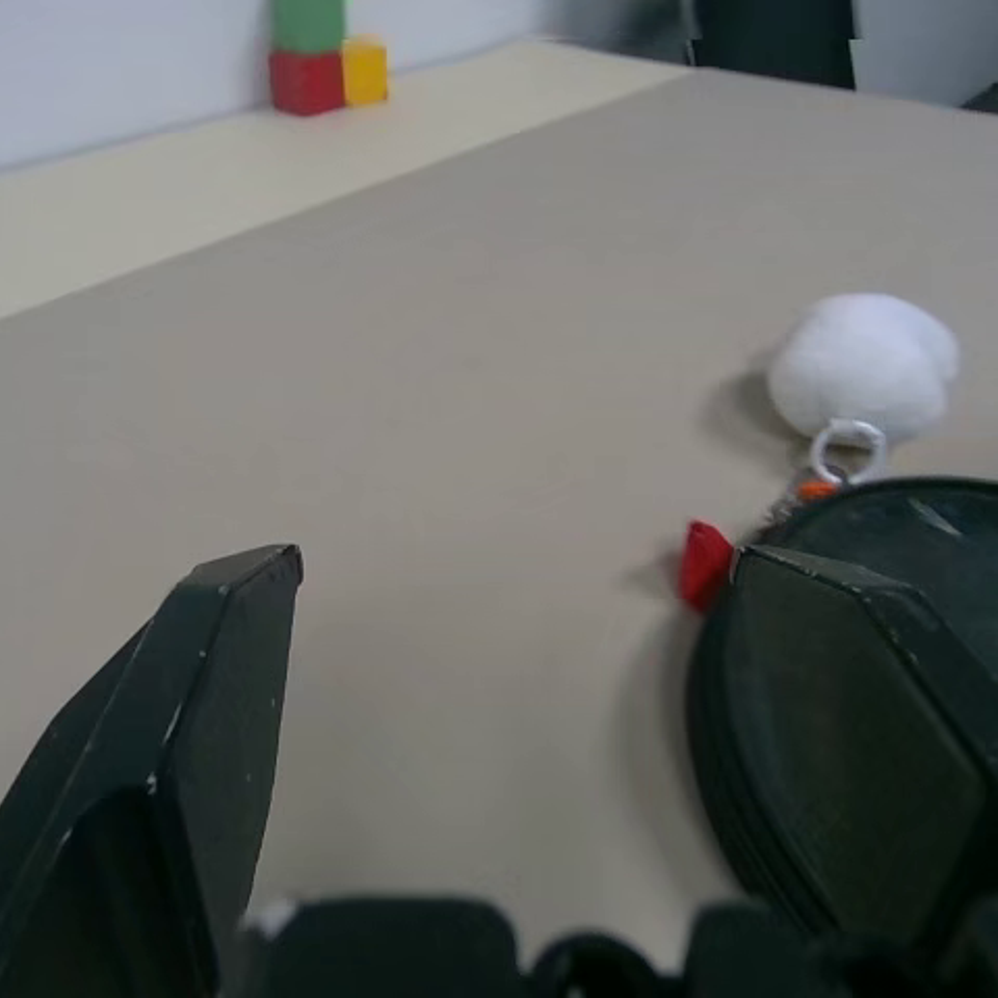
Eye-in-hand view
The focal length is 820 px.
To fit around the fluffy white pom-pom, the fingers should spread 5.8 cm.
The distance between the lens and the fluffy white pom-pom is 26.2 cm.
